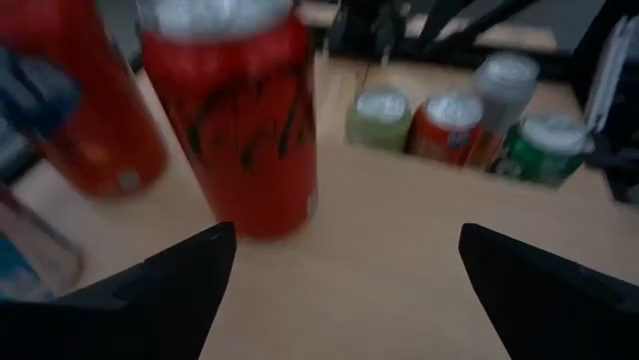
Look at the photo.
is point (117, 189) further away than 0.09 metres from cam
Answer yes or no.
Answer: Yes.
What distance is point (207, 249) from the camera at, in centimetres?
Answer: About 8.5 centimetres from the camera.
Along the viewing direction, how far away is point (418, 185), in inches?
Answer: Its depth is about 8.4 inches.
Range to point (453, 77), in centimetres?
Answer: Depth: 53.6 centimetres.
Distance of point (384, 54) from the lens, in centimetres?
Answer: It's about 56.0 centimetres away.
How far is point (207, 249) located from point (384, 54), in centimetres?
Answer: 55.0 centimetres
